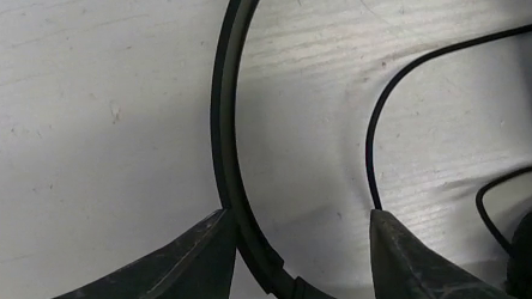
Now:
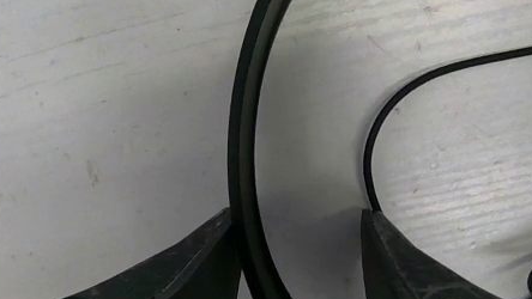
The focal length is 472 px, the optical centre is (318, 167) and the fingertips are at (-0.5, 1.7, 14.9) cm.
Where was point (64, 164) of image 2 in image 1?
[88, 103]
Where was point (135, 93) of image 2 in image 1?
[158, 42]
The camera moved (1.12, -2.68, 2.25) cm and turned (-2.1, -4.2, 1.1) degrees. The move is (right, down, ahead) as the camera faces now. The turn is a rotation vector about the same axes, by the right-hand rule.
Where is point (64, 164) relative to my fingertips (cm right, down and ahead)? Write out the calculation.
Same point in image 1: (88, 103)
Lens distortion: small
Without the rotation = (88, 103) rotated by (2.1, 4.2, -1.1) degrees = (127, 92)
Disparity in y = 92 - 164 = -72 px
Pixels from centre = 92 - 167 = -75 px
Depth = (focal length · move down - pixels from centre · move ahead) / disparity = (472 · (-2.68) - (-75) · 2.25) / (-72) = (-1264.96 - (-168.75)) / (-72) = -1096.21 / (-72) = 15.2 cm
Right of the camera = (x - centre x) · depth / focal length = (64 - 318) · 15.2 / 472 = -8.2 cm
Down from the camera = (y - centre y) · depth / focal length = (164 - 167) · 15.2 / 472 = -0.1 cm
From the fingertips = (right, down, depth) - fingertips = (-8.2, -0.1, 15.2) - (-0.5, 1.7, 14.9) = (-7.7, -1.8, 0.3) cm
Between the fingers? no
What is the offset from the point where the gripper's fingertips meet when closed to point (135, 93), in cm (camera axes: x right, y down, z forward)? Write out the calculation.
Same point in image 1: (158, 42)
Lens distortion: small
Without the rotation = (158, 42) rotated by (2.1, 4.2, -1.1) degrees = (192, 29)
Disparity in y = 29 - 93 = -64 px
Pixels from centre = 29 - 167 = -138 px
Depth = (focal length · move down - pixels from centre · move ahead) / disparity = (472 · (-2.68) - (-138) · 2.25) / (-64) = (-1264.96 - (-310.5)) / (-64) = -954.46 / (-64) = 14.9 cm
Right of the camera = (x - centre x) · depth / focal length = (135 - 318) · 14.9 / 472 = -5.8 cm
Down from the camera = (y - centre y) · depth / focal length = (93 - 167) · 14.9 / 472 = -2.3 cm
From the fingertips = (right, down, depth) - fingertips = (-5.8, -2.3, 14.9) - (-0.5, 1.7, 14.9) = (-5.3, -4.0, 0.0) cm
Between the fingers? no
